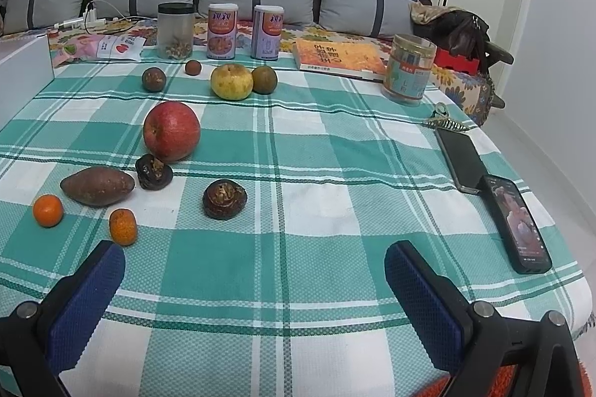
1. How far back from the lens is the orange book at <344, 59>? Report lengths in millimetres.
The camera is 653 millimetres from the orange book at <344, 59>.
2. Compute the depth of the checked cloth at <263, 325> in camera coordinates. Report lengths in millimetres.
Around 203 millimetres.
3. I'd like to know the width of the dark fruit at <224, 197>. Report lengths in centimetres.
It measures about 3.9 centimetres.
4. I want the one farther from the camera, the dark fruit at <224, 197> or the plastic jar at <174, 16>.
The farther one is the plastic jar.
